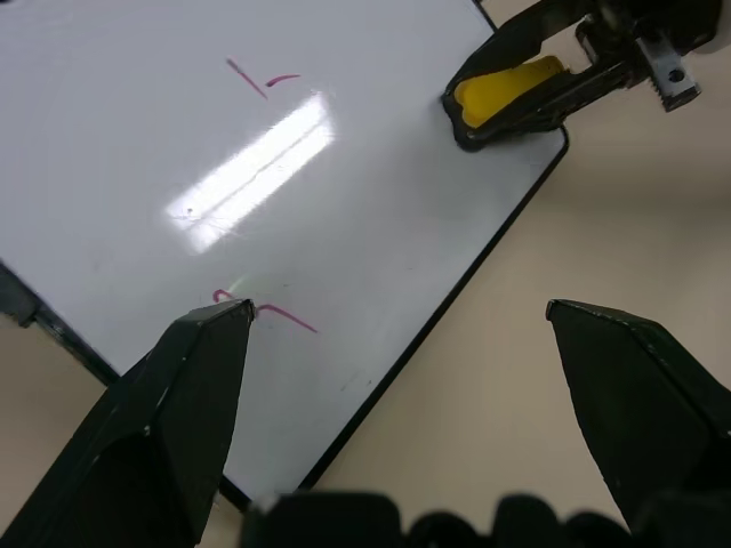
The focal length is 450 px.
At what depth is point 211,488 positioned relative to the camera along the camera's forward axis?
0.244 ft

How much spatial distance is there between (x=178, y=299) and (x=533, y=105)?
17.3 centimetres

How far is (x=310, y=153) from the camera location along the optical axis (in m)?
0.19

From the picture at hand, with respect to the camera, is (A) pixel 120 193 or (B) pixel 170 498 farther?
(A) pixel 120 193

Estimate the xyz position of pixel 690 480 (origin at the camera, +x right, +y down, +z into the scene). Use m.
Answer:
(0.045, 0.028, 0.061)

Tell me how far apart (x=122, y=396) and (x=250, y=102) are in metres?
0.15

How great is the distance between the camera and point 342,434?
0.569 ft

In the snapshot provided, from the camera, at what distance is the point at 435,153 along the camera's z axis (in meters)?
0.23

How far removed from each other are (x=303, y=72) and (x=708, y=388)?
18.9cm

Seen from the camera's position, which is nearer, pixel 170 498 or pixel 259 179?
pixel 170 498

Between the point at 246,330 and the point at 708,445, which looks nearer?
the point at 708,445

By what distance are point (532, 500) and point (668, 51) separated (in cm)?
19.6

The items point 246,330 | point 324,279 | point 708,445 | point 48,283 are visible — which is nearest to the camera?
point 708,445

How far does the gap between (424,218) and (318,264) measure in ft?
0.20

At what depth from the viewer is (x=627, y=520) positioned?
73mm

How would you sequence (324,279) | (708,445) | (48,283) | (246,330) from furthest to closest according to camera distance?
(324,279)
(48,283)
(246,330)
(708,445)

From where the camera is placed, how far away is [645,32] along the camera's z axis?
0.18m

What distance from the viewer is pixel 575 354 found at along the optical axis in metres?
0.09

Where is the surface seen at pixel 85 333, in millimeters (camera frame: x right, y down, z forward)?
(-86, 18, 138)

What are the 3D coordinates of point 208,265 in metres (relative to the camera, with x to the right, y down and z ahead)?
(-0.056, -0.004, 0.161)

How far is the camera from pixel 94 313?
0.14 meters

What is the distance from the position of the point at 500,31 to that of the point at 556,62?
3.4cm

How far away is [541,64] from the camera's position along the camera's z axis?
221 mm
